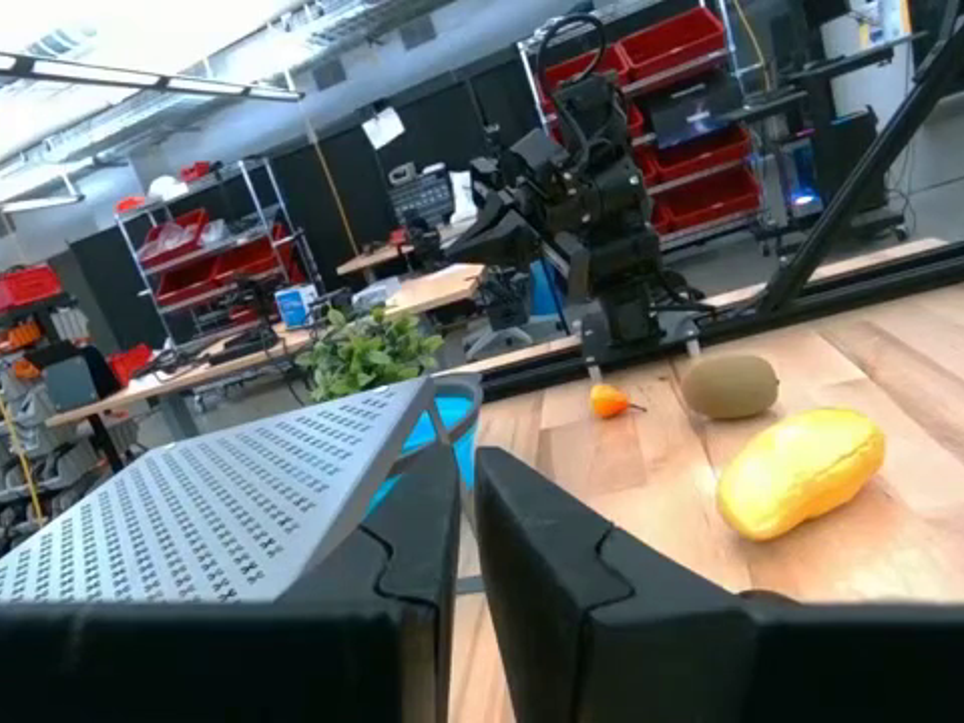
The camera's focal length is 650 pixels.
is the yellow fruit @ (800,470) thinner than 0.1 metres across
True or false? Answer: true
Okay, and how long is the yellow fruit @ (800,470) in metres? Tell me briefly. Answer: 0.111 metres, roughly.
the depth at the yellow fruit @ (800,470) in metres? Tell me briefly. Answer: It's about 0.378 metres away.
